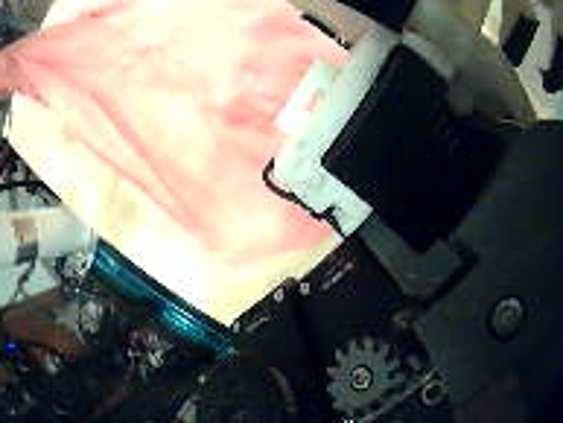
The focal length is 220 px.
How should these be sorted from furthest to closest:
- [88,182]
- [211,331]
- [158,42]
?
[211,331], [88,182], [158,42]

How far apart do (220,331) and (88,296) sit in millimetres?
319

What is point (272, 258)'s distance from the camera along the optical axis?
0.27 meters

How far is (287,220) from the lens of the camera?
264 millimetres

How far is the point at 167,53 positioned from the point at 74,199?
12.13 inches

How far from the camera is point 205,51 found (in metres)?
0.23

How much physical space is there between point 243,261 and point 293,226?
0.07 m

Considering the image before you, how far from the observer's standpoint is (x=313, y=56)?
0.23m

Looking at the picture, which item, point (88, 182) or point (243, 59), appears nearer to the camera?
point (243, 59)

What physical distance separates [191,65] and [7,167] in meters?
1.56

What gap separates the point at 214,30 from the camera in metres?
0.23

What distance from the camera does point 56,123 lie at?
0.26 m

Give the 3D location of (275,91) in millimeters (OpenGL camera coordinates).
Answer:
(0, 142, -244)

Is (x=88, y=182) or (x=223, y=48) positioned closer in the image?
(x=223, y=48)

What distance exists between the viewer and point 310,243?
0.27 meters

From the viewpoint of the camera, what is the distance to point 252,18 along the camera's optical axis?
227 millimetres

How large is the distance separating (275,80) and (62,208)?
0.44 metres

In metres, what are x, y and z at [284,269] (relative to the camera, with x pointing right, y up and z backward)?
(0.005, -0.071, -0.275)

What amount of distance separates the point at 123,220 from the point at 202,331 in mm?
234

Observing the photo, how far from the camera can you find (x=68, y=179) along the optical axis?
27.3cm

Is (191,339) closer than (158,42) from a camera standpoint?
No

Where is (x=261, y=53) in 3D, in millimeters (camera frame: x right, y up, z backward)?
(-14, 196, -236)

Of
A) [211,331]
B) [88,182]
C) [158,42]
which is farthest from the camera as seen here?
[211,331]
